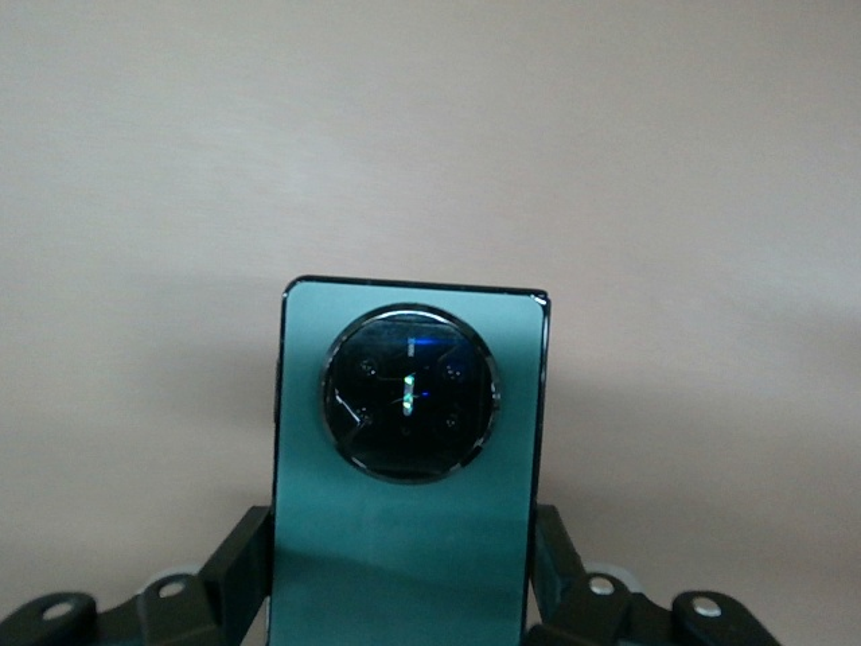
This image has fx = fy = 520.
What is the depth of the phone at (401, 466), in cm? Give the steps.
Real size ≈ 6.8 cm
Edge pixels: (274, 459), (538, 475)
Size in pixels = √((538 - 274)² + (475 - 459)²) = 264 px
Depth = focal length × real size / size in pixels = 520 × 6.8 / 264 = 13.4 cm
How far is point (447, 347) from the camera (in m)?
0.131
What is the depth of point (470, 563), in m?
0.134
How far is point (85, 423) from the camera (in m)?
0.207
